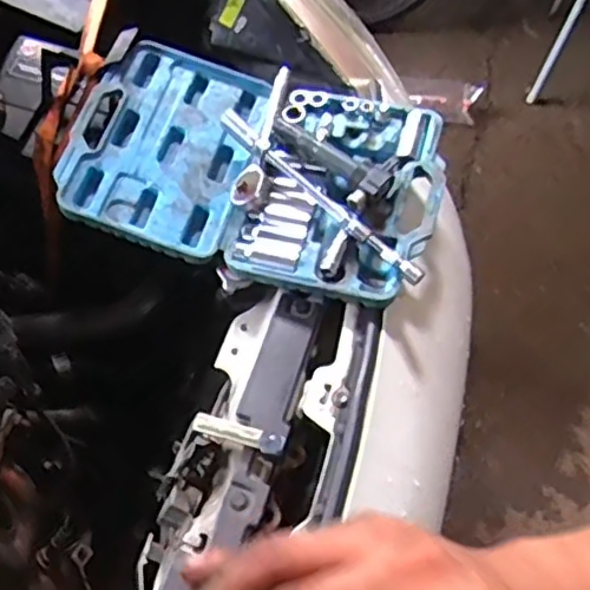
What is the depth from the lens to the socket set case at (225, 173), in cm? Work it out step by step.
Opposite edges: (73, 122), (434, 227)
Physical span across the line of sight ≈ 40.2 cm
Span in pixels = sqrt((434 - 73)^2 + (227 - 122)^2) = 376 px
Focal length ≈ 710 px
Depth = focal length * physical span / span in pixels = 710 * 40.2 / 376 = 75.9 cm
